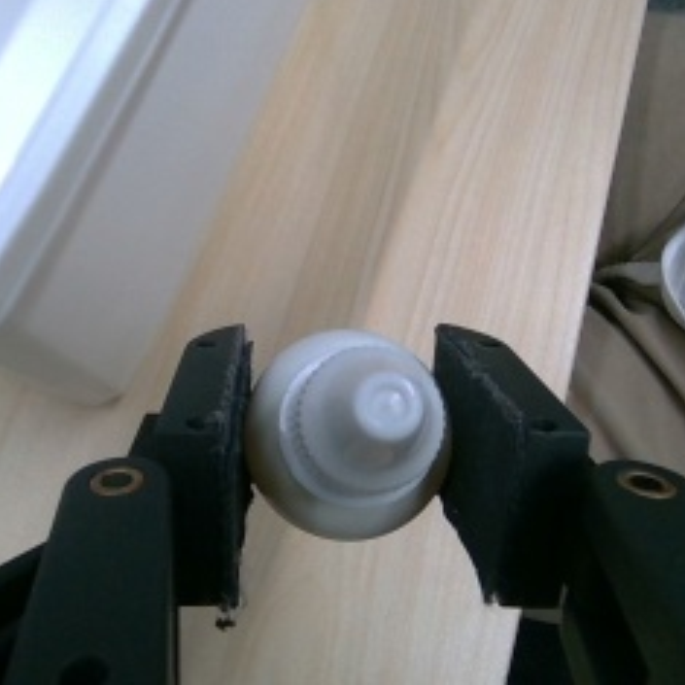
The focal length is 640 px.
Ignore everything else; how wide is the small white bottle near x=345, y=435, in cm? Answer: about 2.9 centimetres
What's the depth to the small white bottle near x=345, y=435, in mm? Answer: about 81 millimetres
